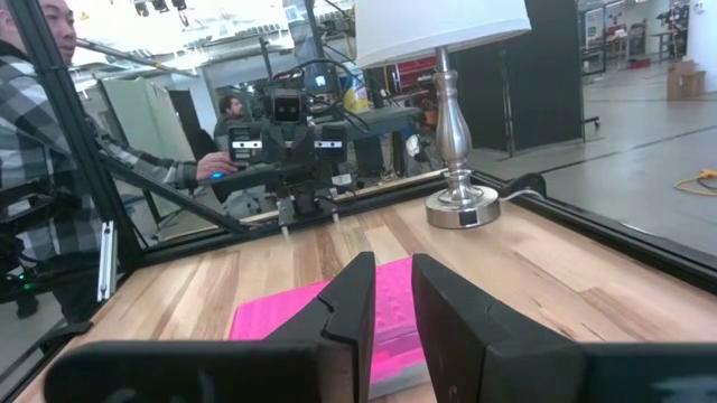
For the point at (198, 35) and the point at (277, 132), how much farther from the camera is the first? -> 361.0cm
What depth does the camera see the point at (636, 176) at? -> 300.9cm
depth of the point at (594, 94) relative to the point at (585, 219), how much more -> 464.7cm
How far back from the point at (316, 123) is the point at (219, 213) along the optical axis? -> 14.3cm
